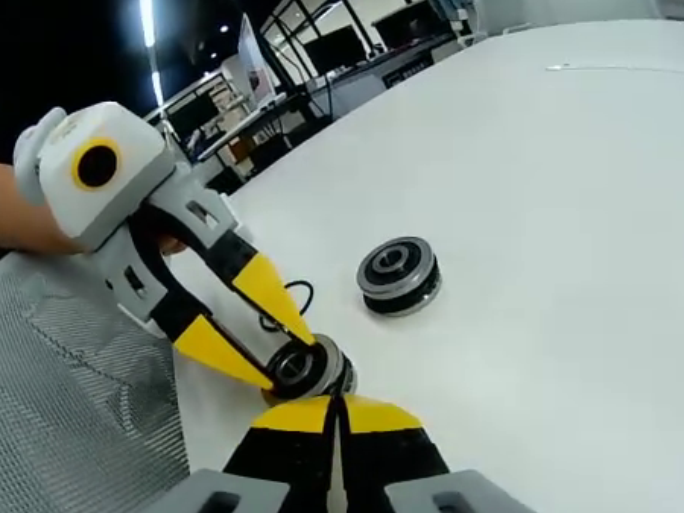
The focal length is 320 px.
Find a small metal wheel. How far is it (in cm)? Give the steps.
Pixel: (397, 278)
Opposite edges: (361, 289), (436, 264)
Apparent size = sqrt((436 - 361)^2 + (289 - 264)^2) = 79 px
Physical size ≈ 3.9 cm
Distance = focal length * physical size / apparent size = 320 * 3.9 / 79 = 15.8 cm
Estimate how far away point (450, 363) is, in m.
0.119
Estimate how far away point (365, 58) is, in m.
2.478
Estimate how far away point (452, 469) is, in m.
0.083
